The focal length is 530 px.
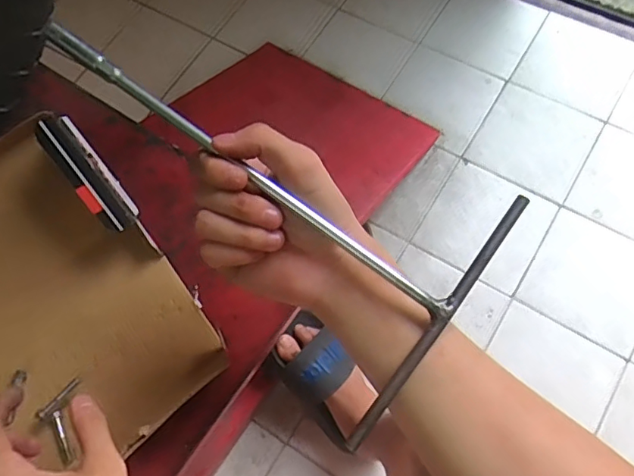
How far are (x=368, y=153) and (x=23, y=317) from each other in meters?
0.608

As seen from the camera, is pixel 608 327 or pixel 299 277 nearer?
pixel 299 277

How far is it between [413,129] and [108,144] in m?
0.606

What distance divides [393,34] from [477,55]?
0.169m

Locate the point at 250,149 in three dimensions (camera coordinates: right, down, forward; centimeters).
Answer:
(-3.7, -4.9, 29.6)

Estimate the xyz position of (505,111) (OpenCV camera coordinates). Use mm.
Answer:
(349, -234, 988)

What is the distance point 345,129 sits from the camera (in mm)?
922

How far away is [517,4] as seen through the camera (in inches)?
40.83

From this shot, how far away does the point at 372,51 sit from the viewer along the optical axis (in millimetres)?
1055

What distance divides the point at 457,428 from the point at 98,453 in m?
0.214

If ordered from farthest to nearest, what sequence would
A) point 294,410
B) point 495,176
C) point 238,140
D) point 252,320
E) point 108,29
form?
point 108,29
point 495,176
point 294,410
point 252,320
point 238,140

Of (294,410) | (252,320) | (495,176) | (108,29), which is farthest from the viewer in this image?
(108,29)

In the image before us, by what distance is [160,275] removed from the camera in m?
0.455

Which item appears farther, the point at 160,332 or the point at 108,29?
the point at 108,29

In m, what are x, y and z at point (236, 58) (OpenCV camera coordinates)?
(-0.159, -0.354, 1.054)

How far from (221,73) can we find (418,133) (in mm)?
389

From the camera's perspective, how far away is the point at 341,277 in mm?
309

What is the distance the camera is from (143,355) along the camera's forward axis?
44.2cm

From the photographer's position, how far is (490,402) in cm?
29.3

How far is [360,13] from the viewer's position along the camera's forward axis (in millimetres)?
1094

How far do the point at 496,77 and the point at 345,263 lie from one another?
0.847 meters

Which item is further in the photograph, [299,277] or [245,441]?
[245,441]

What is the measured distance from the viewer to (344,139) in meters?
0.904
